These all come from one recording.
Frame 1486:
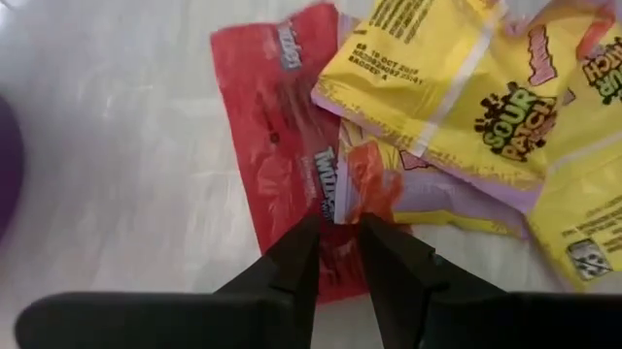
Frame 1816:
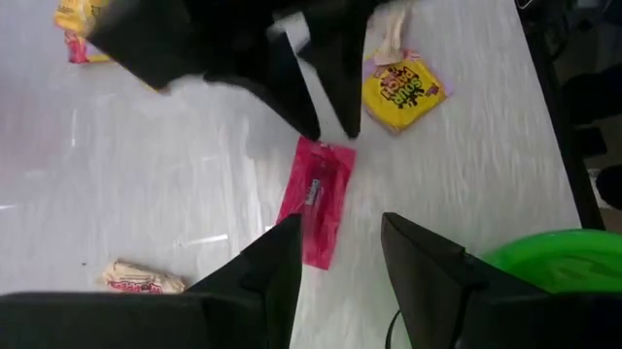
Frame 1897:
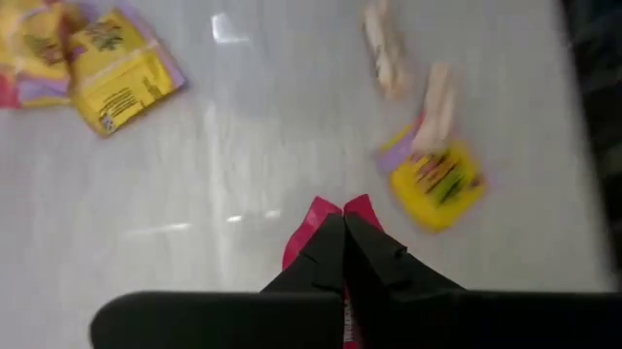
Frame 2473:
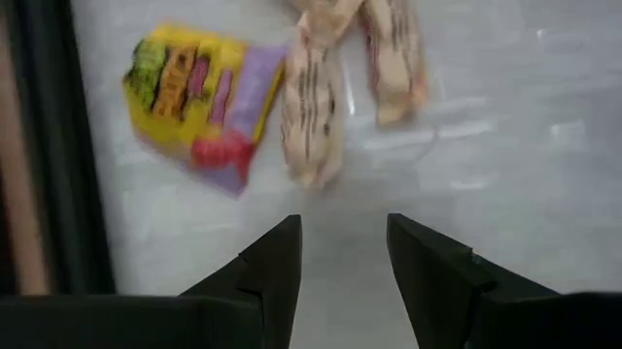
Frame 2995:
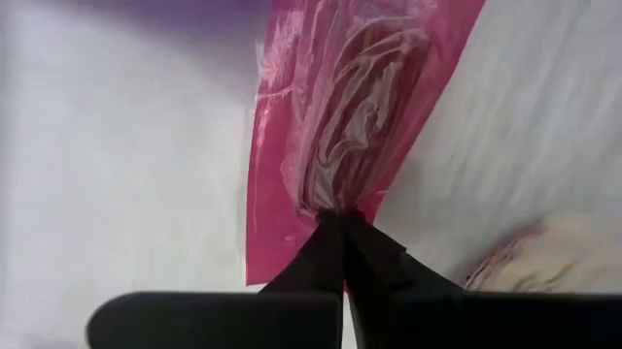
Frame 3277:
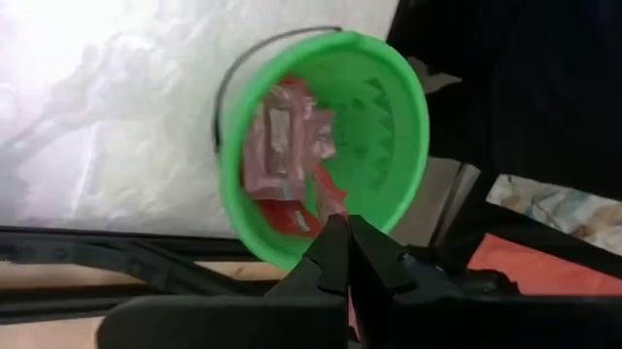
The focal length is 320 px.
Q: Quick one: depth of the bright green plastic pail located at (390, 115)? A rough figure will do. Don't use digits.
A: Twenty-six centimetres
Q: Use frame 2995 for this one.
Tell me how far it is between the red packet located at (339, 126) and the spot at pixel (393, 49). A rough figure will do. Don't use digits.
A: Three centimetres
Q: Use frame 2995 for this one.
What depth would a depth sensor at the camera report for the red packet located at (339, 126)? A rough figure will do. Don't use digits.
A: Eleven centimetres
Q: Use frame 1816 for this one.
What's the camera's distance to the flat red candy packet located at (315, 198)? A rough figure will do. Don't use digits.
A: Twenty-nine centimetres
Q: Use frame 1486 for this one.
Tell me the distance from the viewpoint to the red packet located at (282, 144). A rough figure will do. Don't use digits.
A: Twelve centimetres
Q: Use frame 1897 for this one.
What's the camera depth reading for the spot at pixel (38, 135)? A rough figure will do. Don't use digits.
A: Twenty-four centimetres
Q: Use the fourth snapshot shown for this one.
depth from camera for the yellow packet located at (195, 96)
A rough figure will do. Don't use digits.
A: Thirteen centimetres
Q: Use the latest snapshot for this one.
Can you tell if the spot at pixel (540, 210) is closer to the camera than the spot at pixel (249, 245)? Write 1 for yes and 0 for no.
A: 0
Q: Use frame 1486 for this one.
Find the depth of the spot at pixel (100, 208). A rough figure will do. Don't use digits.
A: Twelve centimetres
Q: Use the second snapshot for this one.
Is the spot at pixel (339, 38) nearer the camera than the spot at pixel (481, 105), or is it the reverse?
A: The spot at pixel (339, 38)
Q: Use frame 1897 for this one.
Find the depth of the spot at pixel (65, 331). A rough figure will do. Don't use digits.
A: Twenty-three centimetres
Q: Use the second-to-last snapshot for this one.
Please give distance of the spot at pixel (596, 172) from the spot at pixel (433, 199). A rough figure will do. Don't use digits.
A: Six centimetres
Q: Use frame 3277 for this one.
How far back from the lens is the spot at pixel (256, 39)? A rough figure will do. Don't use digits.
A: Twenty-nine centimetres
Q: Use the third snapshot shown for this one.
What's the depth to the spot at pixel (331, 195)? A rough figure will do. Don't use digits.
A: Twenty-five centimetres
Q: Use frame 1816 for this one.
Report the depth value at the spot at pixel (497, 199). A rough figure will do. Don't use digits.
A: Twenty-eight centimetres
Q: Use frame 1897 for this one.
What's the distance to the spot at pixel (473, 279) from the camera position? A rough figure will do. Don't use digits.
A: Twenty-five centimetres
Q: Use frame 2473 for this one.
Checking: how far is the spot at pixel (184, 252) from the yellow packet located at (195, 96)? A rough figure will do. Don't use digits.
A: Eight centimetres
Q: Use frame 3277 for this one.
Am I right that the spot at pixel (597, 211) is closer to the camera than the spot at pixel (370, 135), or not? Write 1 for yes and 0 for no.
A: 0
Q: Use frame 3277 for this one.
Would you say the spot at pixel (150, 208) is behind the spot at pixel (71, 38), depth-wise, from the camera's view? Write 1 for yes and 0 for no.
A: 1
